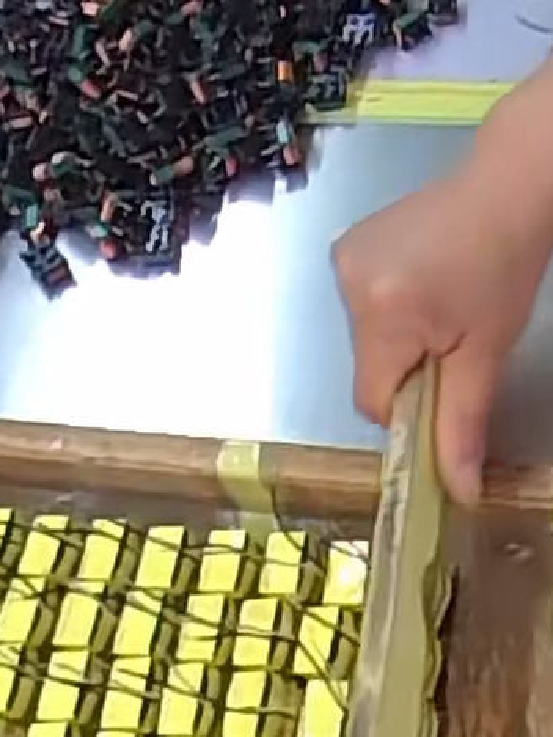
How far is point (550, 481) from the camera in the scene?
36.9 cm

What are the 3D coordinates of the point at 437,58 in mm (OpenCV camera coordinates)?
(84, -163, 537)

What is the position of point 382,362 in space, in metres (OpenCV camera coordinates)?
(0.036, -0.003, 0.359)

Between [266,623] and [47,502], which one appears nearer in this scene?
[266,623]

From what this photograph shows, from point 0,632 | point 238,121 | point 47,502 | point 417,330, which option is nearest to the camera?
point 417,330

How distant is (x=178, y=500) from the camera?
428 mm

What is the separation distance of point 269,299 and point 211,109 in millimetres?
100

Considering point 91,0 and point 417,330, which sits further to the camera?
point 91,0

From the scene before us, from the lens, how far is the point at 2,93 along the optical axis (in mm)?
537

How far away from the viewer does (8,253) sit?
20.44 inches

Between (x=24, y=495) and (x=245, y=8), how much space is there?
258 mm

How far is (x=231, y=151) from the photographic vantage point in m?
0.512

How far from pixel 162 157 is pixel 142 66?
0.172 ft

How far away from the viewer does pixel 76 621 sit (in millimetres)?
390

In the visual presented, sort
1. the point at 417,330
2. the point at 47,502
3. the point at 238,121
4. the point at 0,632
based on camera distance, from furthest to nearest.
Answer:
the point at 238,121 > the point at 47,502 > the point at 0,632 > the point at 417,330

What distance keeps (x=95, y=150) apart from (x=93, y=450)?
0.168m

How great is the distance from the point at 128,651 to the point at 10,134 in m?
0.271

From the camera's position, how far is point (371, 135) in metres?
0.526

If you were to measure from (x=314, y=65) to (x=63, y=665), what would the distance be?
1.032 ft

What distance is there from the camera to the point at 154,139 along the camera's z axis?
1.666 feet

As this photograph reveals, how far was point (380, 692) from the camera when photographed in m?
0.318

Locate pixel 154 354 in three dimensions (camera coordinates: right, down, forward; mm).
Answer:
(-59, -8, 531)
